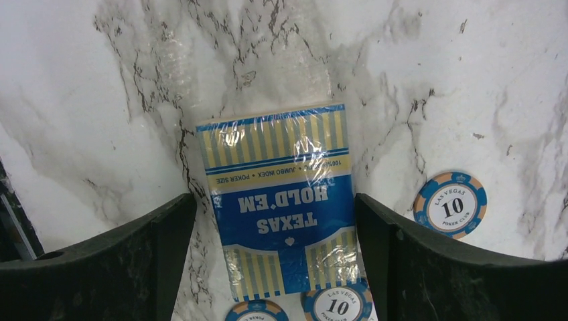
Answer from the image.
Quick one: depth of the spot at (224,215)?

13.4 cm

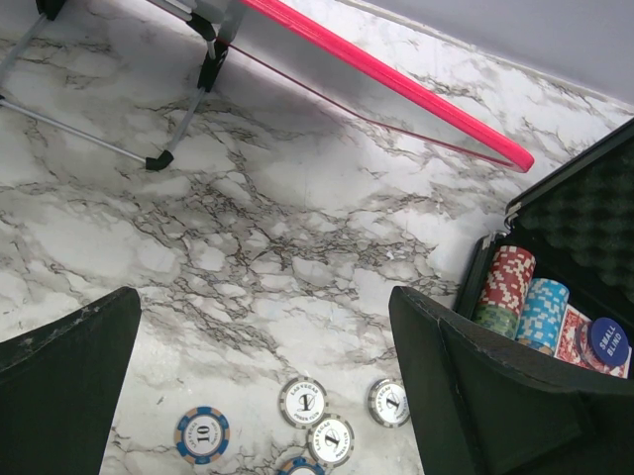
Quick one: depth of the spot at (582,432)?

5.8 cm

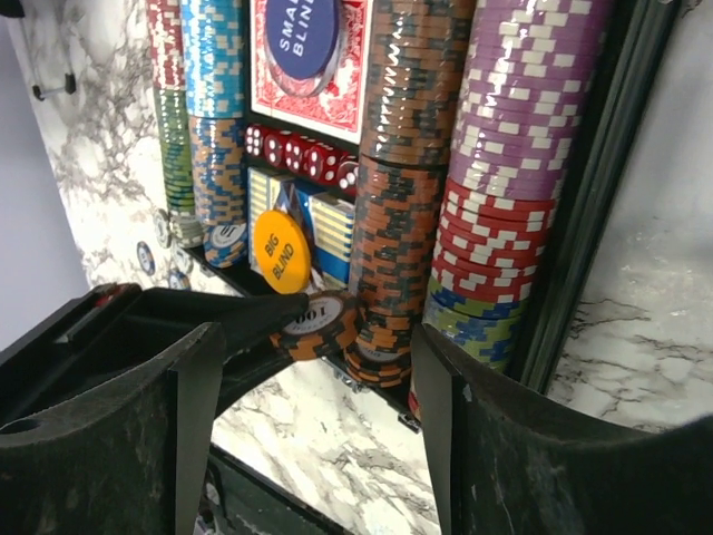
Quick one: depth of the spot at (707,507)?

3.4 cm

